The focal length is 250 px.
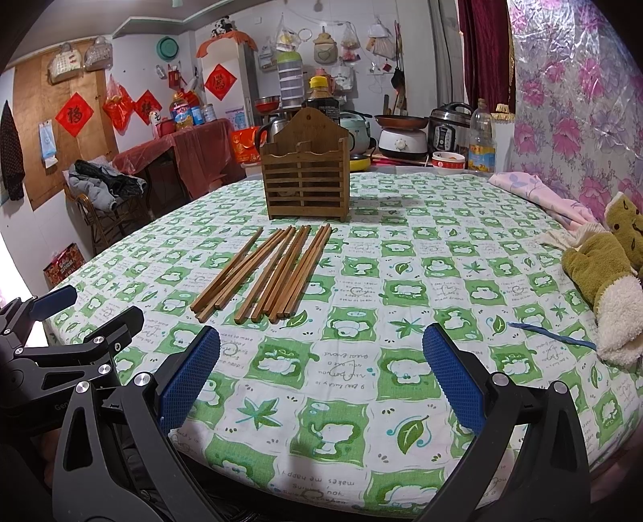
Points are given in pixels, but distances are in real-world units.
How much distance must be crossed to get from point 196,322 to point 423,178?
67.4 cm

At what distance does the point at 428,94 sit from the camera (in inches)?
71.13

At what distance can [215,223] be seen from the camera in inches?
17.65

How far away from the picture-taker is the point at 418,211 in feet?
1.400

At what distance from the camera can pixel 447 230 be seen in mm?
347

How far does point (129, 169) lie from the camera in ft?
4.943

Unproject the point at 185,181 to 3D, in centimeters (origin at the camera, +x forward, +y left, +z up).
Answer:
(163.2, 105.3, 58.1)

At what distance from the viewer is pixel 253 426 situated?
123 millimetres

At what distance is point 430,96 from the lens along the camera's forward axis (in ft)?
5.944

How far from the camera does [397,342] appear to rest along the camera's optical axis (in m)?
0.179

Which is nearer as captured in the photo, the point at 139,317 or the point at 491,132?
the point at 139,317

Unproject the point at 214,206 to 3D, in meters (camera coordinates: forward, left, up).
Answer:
(0.553, 0.261, 0.121)

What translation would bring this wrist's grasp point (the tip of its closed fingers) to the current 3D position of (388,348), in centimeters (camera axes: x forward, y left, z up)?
(4.6, -4.9, -3.3)

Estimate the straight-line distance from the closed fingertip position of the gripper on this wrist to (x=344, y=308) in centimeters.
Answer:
9.7

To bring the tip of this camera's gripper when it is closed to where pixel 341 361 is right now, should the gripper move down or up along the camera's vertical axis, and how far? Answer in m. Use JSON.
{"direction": "down", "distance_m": 0.040}

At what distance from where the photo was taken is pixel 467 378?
0.067 meters

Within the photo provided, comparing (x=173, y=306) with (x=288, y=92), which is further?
(x=288, y=92)

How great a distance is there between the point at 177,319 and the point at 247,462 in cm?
16.0

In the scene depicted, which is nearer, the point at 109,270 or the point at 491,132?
the point at 109,270

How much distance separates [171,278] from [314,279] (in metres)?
0.188

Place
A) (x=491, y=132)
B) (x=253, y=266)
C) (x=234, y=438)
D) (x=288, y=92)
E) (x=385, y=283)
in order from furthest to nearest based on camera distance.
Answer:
1. (x=288, y=92)
2. (x=491, y=132)
3. (x=253, y=266)
4. (x=385, y=283)
5. (x=234, y=438)

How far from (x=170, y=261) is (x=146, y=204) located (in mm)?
2197

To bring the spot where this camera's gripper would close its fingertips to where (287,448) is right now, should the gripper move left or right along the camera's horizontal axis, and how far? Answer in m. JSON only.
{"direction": "left", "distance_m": 0.021}

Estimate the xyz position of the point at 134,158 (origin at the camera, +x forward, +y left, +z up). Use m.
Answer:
(1.475, 1.537, 0.806)

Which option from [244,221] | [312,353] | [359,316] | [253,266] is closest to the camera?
[312,353]

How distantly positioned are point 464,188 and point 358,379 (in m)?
0.604

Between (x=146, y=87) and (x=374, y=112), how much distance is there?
2587 mm
